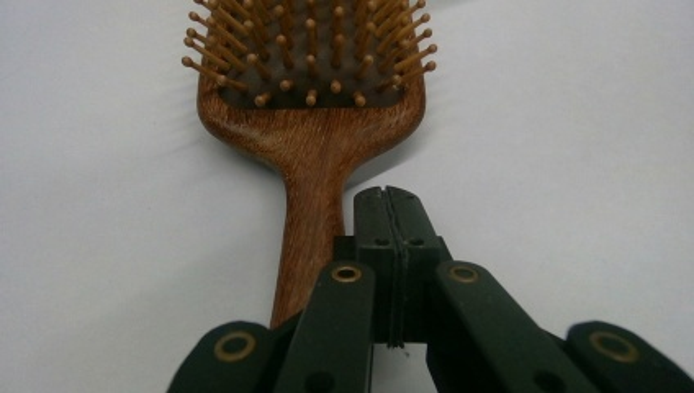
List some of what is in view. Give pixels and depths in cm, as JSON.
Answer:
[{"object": "wooden hairbrush", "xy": [316, 148], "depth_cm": 10.2}]

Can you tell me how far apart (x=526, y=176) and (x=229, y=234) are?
4.29 inches

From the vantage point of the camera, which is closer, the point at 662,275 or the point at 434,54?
the point at 662,275

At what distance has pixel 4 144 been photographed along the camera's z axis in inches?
5.06

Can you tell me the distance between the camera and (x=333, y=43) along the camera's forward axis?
10.7 centimetres

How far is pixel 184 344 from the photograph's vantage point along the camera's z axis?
0.333 ft

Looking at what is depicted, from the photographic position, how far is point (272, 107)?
0.108 meters

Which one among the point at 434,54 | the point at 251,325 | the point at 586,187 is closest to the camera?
the point at 251,325

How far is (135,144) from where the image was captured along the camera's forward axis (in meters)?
0.131

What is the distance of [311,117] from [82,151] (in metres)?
0.089

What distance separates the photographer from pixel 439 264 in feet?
0.241

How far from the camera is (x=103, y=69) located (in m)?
0.147

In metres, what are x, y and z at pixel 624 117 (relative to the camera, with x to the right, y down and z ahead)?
(0.117, -0.034, 0.149)

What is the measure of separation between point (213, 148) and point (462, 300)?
0.106 m

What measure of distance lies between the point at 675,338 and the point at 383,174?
104 mm

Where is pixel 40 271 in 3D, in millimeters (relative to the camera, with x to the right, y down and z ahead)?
(-95, 23, 109)

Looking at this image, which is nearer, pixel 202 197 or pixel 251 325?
pixel 251 325

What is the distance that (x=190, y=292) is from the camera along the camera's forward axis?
10.8 centimetres
